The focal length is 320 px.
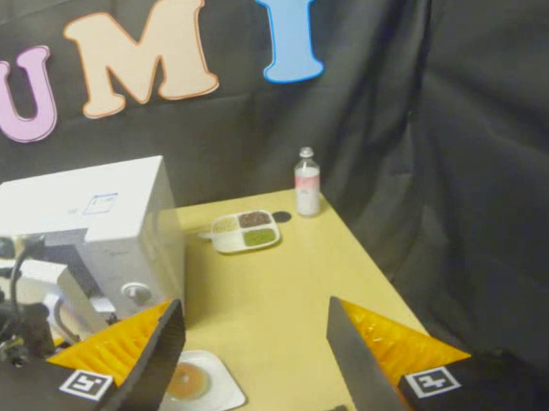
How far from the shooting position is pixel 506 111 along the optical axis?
1.702ft

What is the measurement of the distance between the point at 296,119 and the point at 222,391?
28.25 inches

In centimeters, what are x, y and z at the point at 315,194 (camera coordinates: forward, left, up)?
(74.0, -9.9, 2.8)

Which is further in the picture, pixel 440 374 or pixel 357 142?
pixel 357 142

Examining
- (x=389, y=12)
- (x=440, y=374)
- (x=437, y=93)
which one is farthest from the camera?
(x=437, y=93)

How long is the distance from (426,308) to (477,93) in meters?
0.823

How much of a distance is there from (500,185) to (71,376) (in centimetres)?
81.0

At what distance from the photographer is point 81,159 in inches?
28.30

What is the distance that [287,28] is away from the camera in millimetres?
628

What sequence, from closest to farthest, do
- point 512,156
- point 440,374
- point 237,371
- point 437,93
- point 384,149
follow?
point 440,374 < point 237,371 < point 512,156 < point 437,93 < point 384,149

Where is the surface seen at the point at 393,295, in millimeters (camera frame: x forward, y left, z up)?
(506, -214, -188)

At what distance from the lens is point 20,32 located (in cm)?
46.4

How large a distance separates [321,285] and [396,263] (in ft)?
2.102

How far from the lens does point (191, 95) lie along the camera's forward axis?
68.7 cm

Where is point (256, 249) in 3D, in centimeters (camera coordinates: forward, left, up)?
(67.5, 3.8, -11.2)

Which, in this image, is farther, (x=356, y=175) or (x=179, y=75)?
(x=356, y=175)

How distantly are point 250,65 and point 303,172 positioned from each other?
32.5 centimetres

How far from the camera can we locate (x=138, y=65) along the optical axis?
60.9 centimetres

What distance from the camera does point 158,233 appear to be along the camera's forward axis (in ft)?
1.462

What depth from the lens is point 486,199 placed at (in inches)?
25.61

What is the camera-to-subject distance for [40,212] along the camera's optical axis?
401 millimetres

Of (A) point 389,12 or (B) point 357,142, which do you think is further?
(B) point 357,142

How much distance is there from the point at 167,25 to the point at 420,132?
2.533 feet
